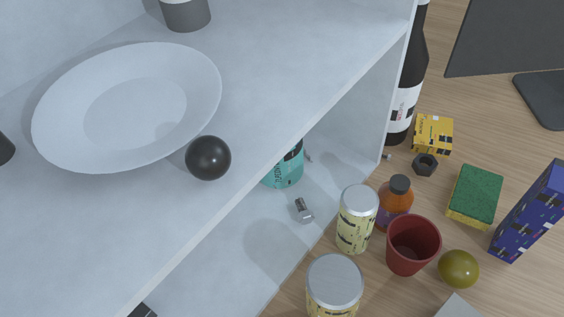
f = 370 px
Judging by eye, the nut at column 426, row 160 is 0.696 meters from the camera.
Between the spot at pixel column 190, row 157 and the ball at column 458, row 269, the lens is nearest to the spot at pixel column 190, row 157.
The ball at column 458, row 269 lies at a distance from the bottle at column 393, row 200 of about 0.127 meters.
The estimated depth of the spot at pixel column 102, row 282 from the camera is 0.279 meters.
The estimated depth of the bottle at column 393, row 200 from the camera is 0.555 meters.
The depth of the can at column 356, row 218 is 0.503 meters.
The spot at pixel column 446, row 39 sits 0.931 meters from the camera.
